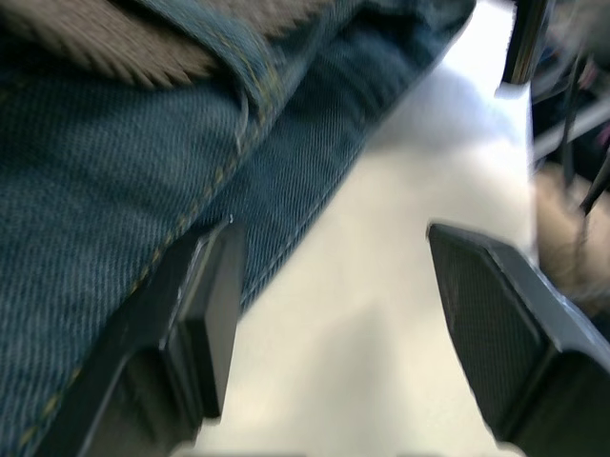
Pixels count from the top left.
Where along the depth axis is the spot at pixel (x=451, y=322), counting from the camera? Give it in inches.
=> 3.2 inches
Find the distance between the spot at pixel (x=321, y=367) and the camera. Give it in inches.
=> 3.6 inches
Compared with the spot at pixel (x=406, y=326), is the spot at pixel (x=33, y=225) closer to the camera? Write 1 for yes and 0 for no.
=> 1
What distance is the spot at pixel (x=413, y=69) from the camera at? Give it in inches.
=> 6.7 inches
